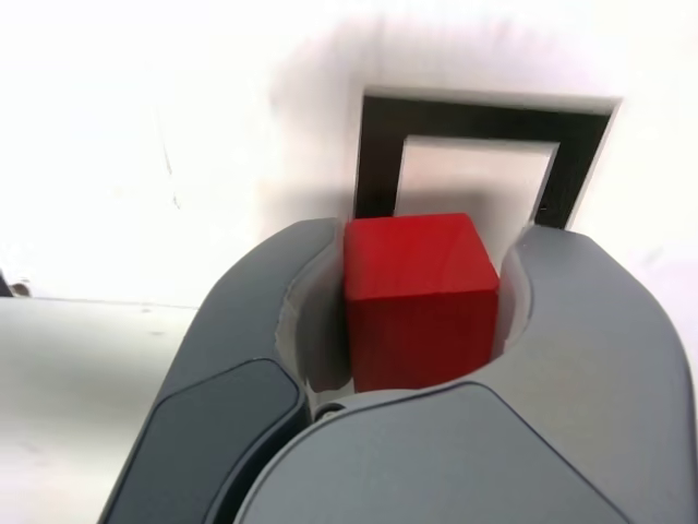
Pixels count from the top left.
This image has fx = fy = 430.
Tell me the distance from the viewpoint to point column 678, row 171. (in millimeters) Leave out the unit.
175

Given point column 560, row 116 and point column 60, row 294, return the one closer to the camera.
point column 560, row 116

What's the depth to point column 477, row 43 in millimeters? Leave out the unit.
148

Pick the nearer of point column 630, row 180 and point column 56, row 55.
point column 56, row 55

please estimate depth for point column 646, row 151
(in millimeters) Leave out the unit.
170

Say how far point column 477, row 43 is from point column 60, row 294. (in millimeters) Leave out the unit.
220

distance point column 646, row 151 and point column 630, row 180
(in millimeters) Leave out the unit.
13

